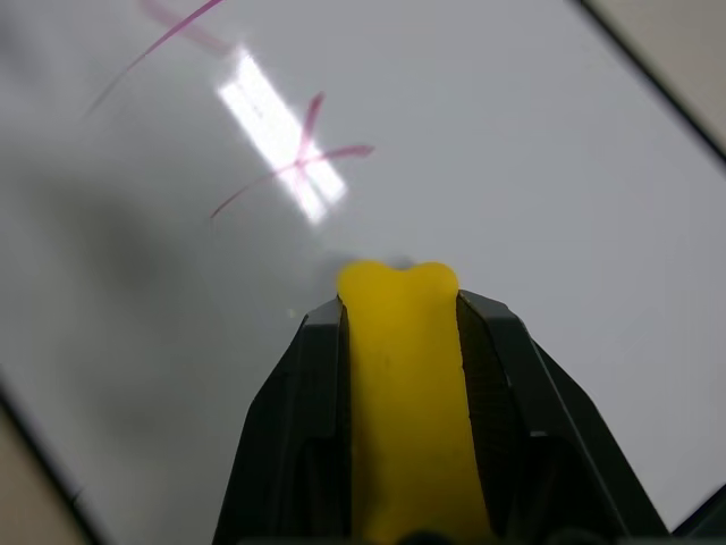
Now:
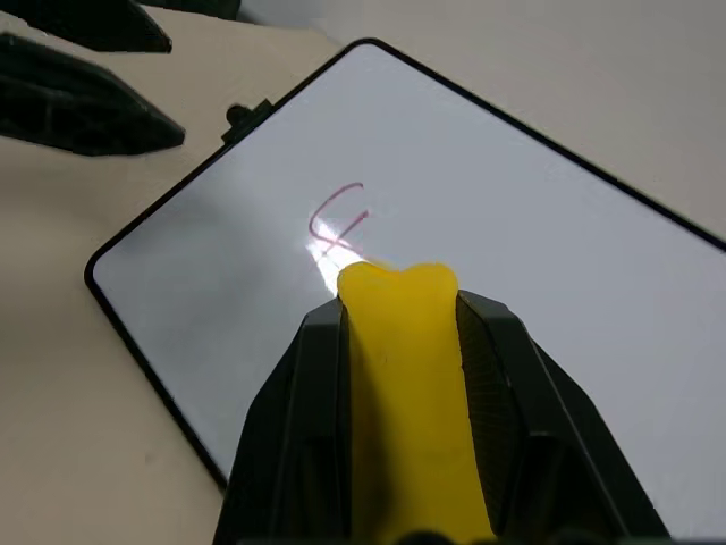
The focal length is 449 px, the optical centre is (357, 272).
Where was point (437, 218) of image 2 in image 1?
[338, 45]
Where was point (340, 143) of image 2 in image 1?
out of view
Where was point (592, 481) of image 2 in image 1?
on the gripper
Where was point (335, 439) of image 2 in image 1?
on the gripper
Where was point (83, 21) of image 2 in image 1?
out of view
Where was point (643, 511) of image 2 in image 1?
on the gripper
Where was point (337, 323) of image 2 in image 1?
on the gripper
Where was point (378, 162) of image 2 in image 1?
out of view
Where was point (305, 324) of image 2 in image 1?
on the gripper
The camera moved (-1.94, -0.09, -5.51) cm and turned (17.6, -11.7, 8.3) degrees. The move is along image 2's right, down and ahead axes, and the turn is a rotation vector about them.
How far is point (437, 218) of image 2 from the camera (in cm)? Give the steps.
Same point in image 1: (338, 45)
Lens distortion: small
Without the rotation = (338, 45) rotated by (-17.6, 11.7, -8.3) degrees = (408, 196)
Parallax in x = 408 - 437 = -29 px
Pixels from centre = 408 - 357 = 51 px
Depth = (focal length · move right - pixels from centre · move ahead) / parallax = (449 · (-1.94) - 51 · (-5.51)) / (-29) = (-871.06 - (-281.01)) / (-29) = -590.05 / (-29) = 20.3 cm
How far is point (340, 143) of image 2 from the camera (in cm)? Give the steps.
Same point in image 1: out of view, so can't triangulate
Estimated depth ≈ 22.6 cm
